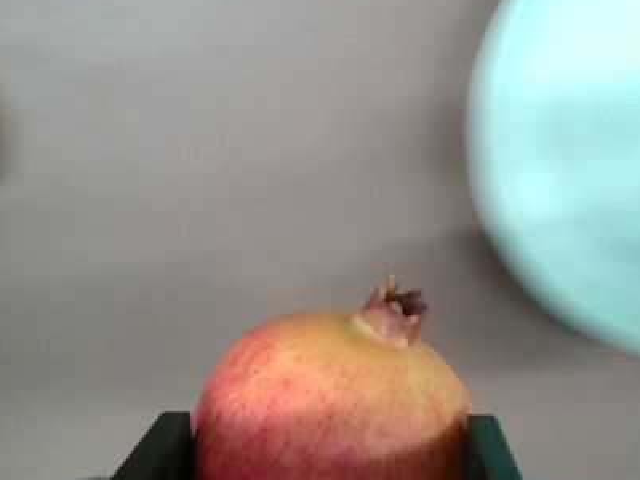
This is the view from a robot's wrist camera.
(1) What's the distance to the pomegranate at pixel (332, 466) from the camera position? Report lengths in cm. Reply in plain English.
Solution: It's about 13.6 centimeters away.
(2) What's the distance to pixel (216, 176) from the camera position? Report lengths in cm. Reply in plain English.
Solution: It's about 32.1 centimeters away.
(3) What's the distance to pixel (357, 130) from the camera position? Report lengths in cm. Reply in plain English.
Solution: It's about 30.3 centimeters away.
